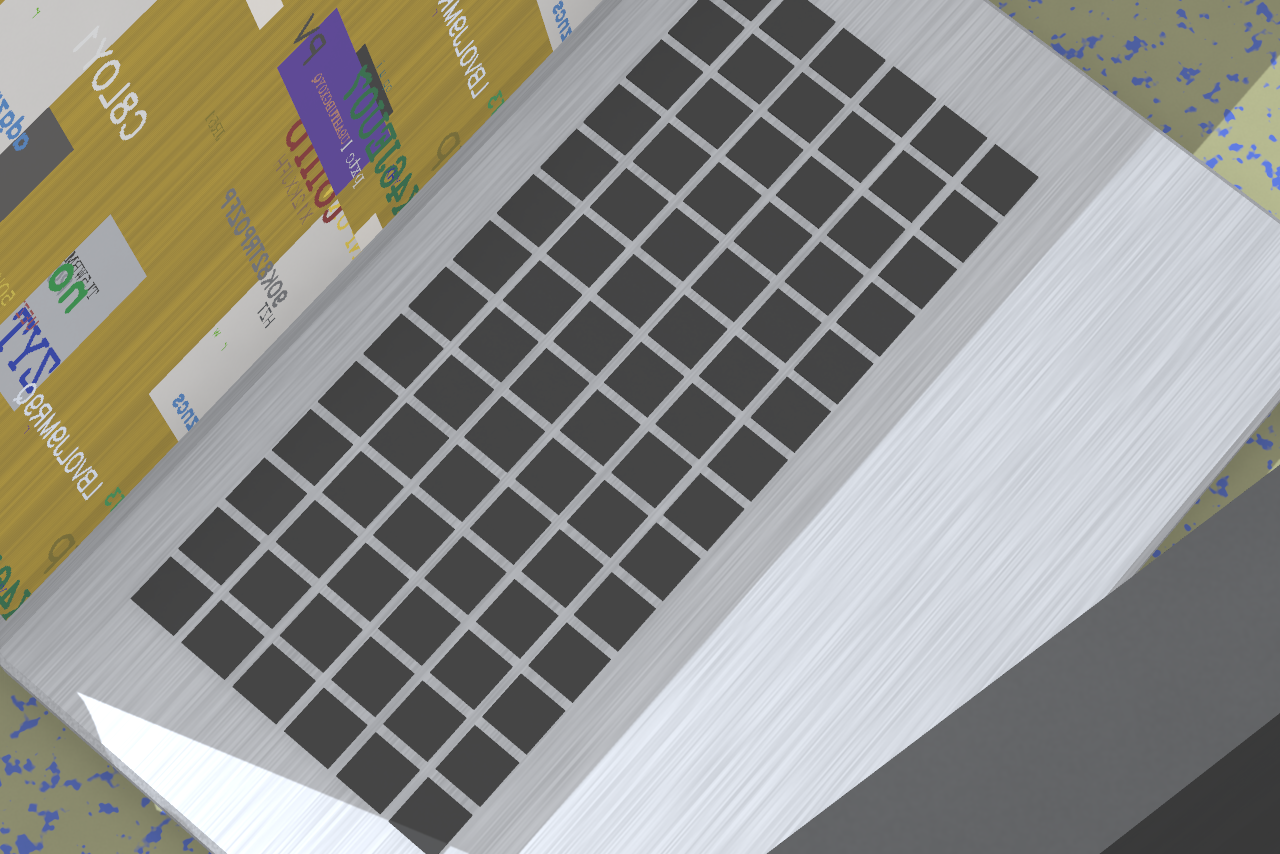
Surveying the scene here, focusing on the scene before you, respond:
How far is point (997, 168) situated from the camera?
904mm

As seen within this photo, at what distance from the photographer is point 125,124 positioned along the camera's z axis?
767mm

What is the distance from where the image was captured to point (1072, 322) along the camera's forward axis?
2.921 ft

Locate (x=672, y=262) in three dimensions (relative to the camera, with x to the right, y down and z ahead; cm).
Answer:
(0.9, -4.7, 89.3)

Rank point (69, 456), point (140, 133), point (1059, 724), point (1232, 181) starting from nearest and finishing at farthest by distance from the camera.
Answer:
1. point (1059, 724)
2. point (140, 133)
3. point (69, 456)
4. point (1232, 181)

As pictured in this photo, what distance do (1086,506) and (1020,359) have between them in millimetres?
47

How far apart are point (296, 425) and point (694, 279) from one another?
0.396 feet

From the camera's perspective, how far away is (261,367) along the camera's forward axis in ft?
2.879

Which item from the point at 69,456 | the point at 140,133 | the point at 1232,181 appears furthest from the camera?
the point at 1232,181

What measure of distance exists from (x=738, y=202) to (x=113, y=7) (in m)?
0.224

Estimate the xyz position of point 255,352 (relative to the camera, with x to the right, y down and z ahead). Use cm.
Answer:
(-10.7, -2.1, 87.0)

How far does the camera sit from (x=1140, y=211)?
2.959 feet

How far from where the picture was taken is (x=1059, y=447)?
87.8cm

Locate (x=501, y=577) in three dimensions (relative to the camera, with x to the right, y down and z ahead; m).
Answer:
(-0.038, 0.041, 0.861)

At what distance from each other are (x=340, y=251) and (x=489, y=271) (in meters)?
0.044

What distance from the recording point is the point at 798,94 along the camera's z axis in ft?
2.989

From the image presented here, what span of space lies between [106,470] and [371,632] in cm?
8.4

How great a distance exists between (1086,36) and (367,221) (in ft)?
0.738

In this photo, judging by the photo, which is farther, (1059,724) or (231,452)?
(231,452)

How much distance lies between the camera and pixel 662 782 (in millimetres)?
844

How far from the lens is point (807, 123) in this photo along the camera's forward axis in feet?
2.979

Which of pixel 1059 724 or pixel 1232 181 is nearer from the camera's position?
pixel 1059 724

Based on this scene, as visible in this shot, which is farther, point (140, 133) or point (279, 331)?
point (279, 331)
